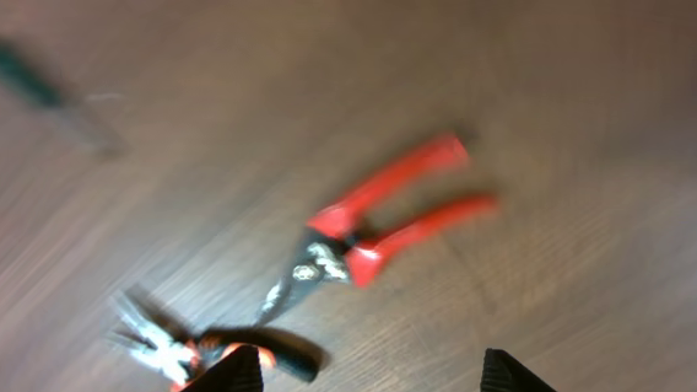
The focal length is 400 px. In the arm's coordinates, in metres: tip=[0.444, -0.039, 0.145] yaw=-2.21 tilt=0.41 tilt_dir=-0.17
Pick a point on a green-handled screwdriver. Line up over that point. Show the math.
Green-handled screwdriver: at (7, 66)
Going straight down, the gripper lands at: (420, 260)
Error right in the image ~ -0.317 m
Error up in the image ~ 0.138 m
Image right, in the arm's axes = (cos(yaw), sin(yaw)) = (cos(-2.21), sin(-2.21)) = (-0.597, -0.803)
Image up, in the arm's axes = (-sin(yaw), cos(yaw)) = (0.803, -0.597)
Move = error right * image right + error up * image up = -0.317 * (-0.597, -0.803) + 0.138 * (0.803, -0.597) = (0.300, 0.172) m
Goal = tip + move = (0.444, -0.039) + (0.300, 0.172) = (0.744, 0.133) m
Distance to move = sqrt(0.300**2 + 0.172**2) = 0.346 m
Lined up already (within 0.02 m)? 0.346 >= 0.02, so no
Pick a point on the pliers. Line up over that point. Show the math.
Pliers: at (340, 257)
Going straight down, the gripper lands at: (420, 260)
Error right in the image ~ -0.051 m
Error up in the image ~ 0.001 m
Image right, in the arm's axes = (cos(yaw), sin(yaw)) = (cos(-2.21), sin(-2.21)) = (-0.597, -0.803)
Image up, in the arm's axes = (-sin(yaw), cos(yaw)) = (0.803, -0.597)
Move = error right * image right + error up * image up = -0.051 * (-0.597, -0.803) + 0.001 * (0.803, -0.597) = (0.031, 0.040) m
Goal = tip + move = (0.444, -0.039) + (0.031, 0.040) = (0.475, 0.001) m
Distance to move = sqrt(0.031**2 + 0.040**2) = 0.051 m
Lined up already (within 0.02 m)? 0.051 >= 0.02, so no
